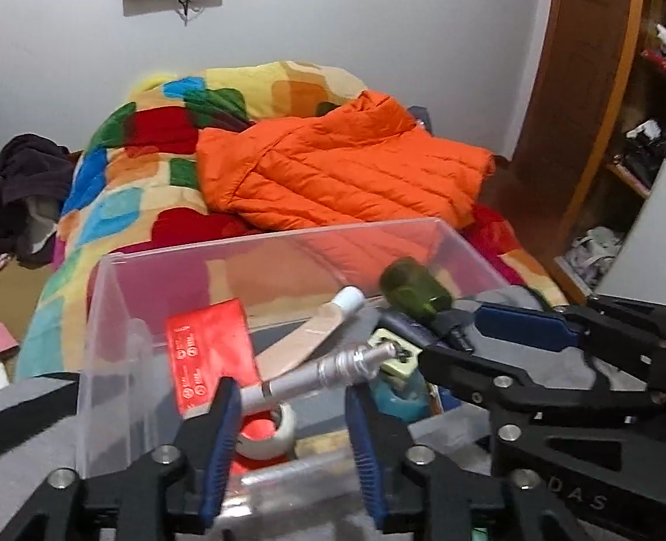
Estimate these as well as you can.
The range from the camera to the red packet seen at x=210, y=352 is 8.3 inches.
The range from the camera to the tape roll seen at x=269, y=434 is 6.5 inches.
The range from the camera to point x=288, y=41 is 54.8 inches.
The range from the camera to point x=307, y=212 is 18.2 inches.
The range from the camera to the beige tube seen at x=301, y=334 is 9.8 inches.
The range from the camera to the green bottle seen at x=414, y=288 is 10.6 inches.
